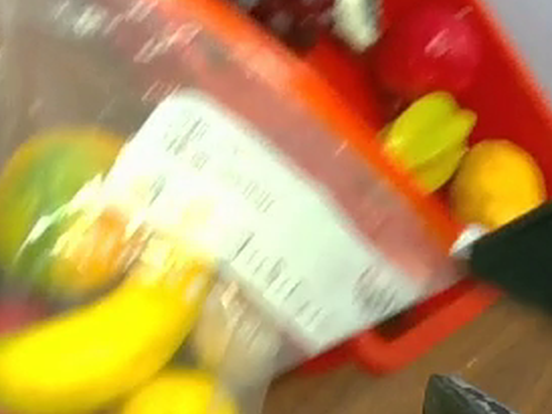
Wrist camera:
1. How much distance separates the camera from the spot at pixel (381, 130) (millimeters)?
Approximately 596mm
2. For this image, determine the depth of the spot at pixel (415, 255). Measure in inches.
Approximately 13.1in
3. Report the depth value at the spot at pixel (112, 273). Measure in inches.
Approximately 10.6in
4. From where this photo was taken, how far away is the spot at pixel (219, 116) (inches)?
Approximately 11.4in
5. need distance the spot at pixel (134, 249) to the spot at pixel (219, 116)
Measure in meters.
Approximately 0.059m
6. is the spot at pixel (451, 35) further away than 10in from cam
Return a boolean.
True
